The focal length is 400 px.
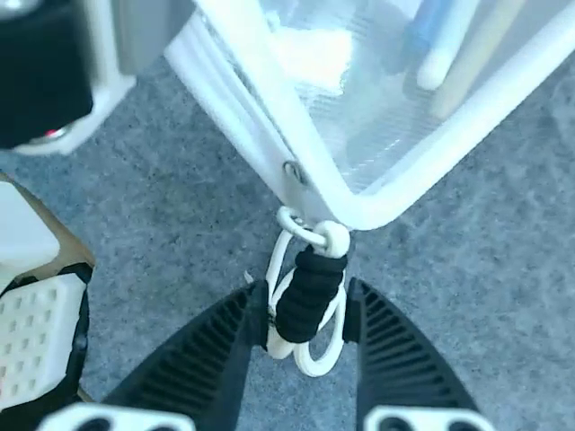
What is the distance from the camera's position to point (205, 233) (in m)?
0.200

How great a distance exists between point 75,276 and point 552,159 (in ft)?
0.770

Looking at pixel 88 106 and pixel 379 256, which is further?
pixel 379 256

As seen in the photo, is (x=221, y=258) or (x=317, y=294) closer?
(x=317, y=294)

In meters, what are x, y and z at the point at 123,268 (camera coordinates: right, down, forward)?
(-0.087, 0.026, 0.203)

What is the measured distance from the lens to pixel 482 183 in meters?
0.190

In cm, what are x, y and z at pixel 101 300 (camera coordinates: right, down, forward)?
(-9.8, 4.2, 20.3)

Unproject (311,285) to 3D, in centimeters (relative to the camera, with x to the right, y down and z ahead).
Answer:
(0.4, 2.1, 11.9)

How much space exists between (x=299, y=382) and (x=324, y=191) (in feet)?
0.352

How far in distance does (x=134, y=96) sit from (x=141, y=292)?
0.098 metres

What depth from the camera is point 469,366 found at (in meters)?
0.188

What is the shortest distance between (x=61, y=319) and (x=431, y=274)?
175 mm

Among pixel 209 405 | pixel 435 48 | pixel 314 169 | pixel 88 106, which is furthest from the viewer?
pixel 435 48

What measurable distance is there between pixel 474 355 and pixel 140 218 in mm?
173

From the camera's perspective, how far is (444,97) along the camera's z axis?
0.179 m

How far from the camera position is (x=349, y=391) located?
19.3cm

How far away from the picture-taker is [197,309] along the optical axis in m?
0.200

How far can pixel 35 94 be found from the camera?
0.091m

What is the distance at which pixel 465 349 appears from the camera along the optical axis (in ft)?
0.619

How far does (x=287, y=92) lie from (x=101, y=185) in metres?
0.129

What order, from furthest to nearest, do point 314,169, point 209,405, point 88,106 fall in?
1. point 314,169
2. point 88,106
3. point 209,405

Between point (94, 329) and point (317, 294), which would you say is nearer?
point (317, 294)

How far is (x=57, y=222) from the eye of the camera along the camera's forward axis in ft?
0.674
